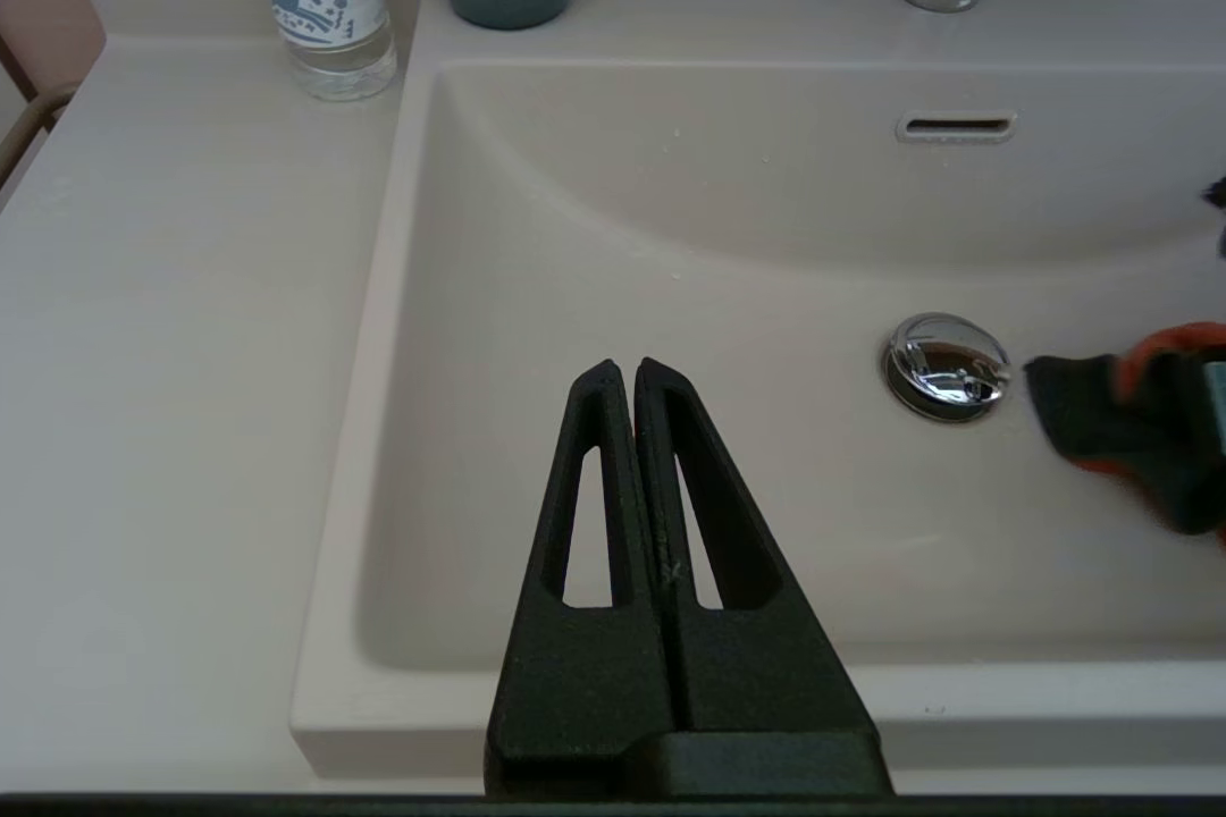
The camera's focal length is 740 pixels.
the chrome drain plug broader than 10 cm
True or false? False
